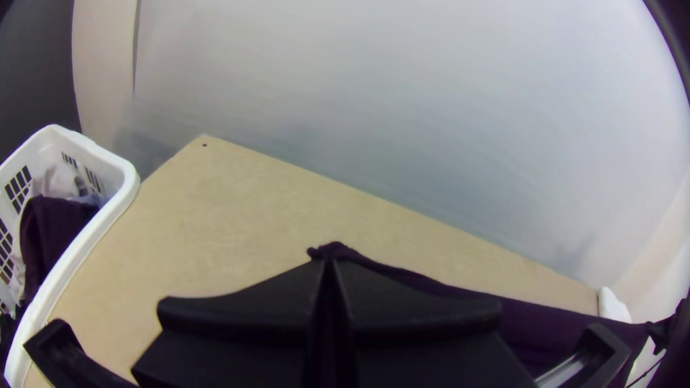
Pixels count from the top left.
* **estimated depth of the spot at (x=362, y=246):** 0.27 meters
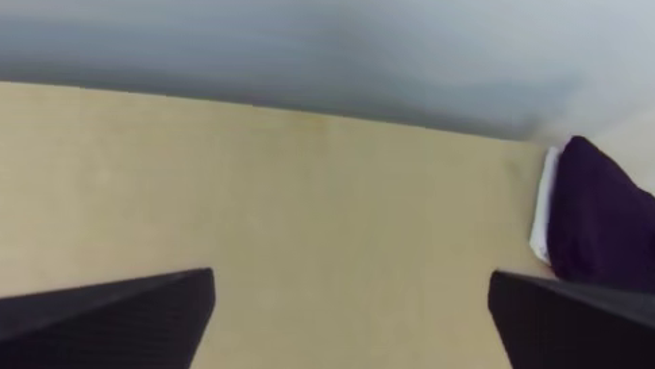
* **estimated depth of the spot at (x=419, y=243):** 0.48 meters
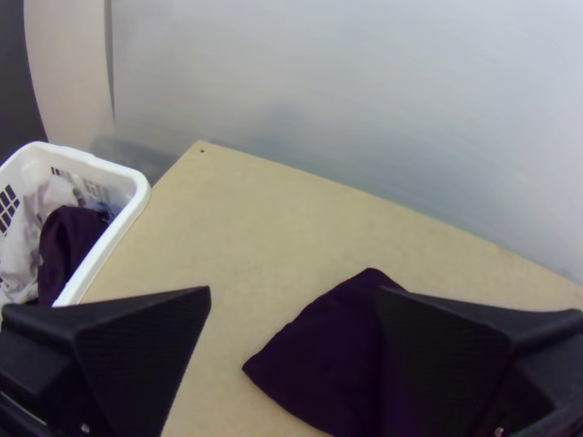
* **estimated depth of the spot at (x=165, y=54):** 0.48 meters
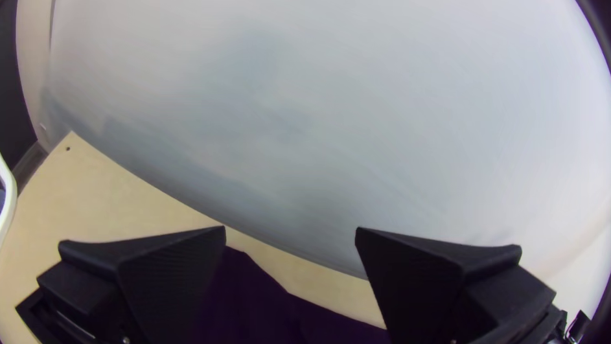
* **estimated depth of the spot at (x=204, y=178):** 0.39 meters
